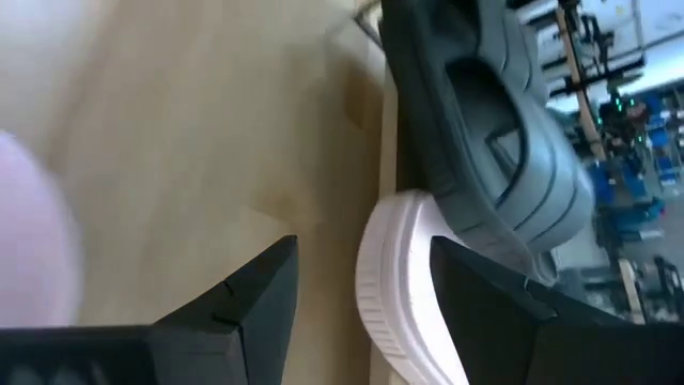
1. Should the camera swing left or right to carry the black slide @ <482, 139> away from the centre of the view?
left
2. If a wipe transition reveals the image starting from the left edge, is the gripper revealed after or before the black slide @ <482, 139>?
before
